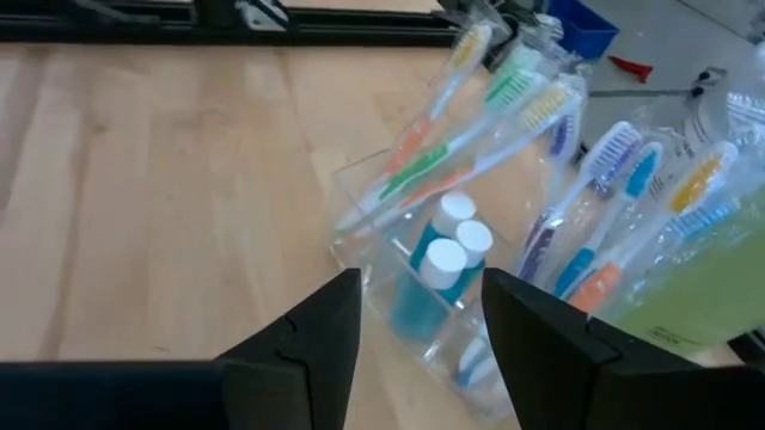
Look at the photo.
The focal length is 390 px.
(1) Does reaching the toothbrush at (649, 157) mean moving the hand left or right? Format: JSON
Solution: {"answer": "right"}
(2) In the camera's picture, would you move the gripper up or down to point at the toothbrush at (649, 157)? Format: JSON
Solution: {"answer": "up"}
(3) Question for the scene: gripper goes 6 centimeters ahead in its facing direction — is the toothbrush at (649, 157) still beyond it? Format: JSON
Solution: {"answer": true}
